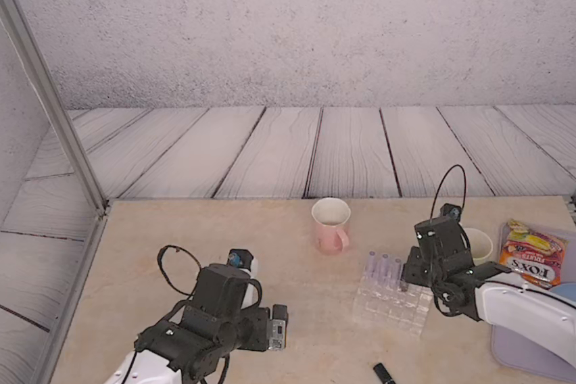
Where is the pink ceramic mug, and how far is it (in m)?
(332, 215), 1.086 m
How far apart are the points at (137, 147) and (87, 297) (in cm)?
35.1
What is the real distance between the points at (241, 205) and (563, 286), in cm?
73.7
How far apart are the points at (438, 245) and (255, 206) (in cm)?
59.4
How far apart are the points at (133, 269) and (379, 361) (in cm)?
56.5
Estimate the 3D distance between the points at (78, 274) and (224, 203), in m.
0.370
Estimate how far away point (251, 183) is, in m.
1.240
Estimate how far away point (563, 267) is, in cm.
108.9
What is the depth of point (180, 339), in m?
0.587
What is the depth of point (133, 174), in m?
1.216
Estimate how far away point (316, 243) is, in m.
1.096
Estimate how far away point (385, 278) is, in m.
1.023
